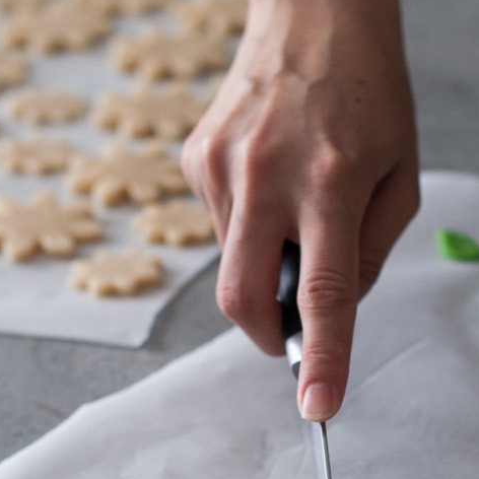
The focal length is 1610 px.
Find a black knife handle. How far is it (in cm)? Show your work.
Location: (289, 289)
Edges: (285, 341), (289, 241)
Span in the image = √((289 − 285)² + (341 − 241)²) = 100 px
Real span ≈ 3.6 cm
Distance from the camera = focal length × real span ÷ span in the image = 1610 × 3.6 ÷ 100 = 58.0 cm
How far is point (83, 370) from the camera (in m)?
0.65
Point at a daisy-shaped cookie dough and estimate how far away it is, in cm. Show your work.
Location: (127, 176)
Edges: (67, 177), (181, 174)
Span in the image = √((181 − 67)² + (177 − 174)²) = 114 px
Real span ≈ 5.4 cm
Distance from the camera = focal length × real span ÷ span in the image = 1610 × 5.4 ÷ 114 = 76.3 cm
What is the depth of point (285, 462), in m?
0.60
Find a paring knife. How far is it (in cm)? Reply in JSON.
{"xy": [295, 363], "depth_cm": 56.7}
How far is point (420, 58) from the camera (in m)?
0.89
